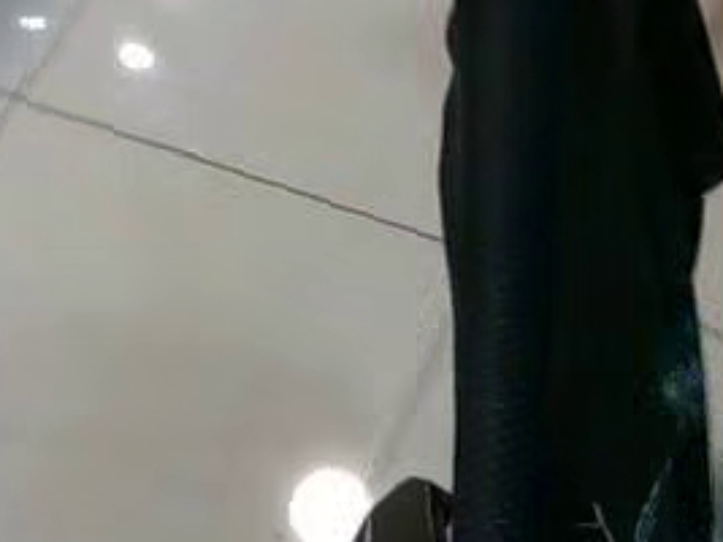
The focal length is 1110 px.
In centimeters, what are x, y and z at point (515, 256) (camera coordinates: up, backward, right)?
(0.1, -9.5, 1.3)

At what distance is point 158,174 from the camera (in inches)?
45.46

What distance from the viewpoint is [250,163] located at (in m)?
1.135

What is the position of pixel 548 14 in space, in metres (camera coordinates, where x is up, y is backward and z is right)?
(0.025, -0.110, 0.018)

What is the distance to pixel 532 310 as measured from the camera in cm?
9.3

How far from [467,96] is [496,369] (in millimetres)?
30

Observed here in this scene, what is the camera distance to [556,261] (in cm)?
9.8

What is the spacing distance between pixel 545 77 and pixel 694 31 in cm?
11.3

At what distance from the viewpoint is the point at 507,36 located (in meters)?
0.108

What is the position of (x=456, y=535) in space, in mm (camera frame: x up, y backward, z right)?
(-20, -84, 7)

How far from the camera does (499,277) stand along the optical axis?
0.095 meters

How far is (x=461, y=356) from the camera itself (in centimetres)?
9.4

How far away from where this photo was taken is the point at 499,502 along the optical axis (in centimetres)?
8.4

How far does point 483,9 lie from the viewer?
0.364ft
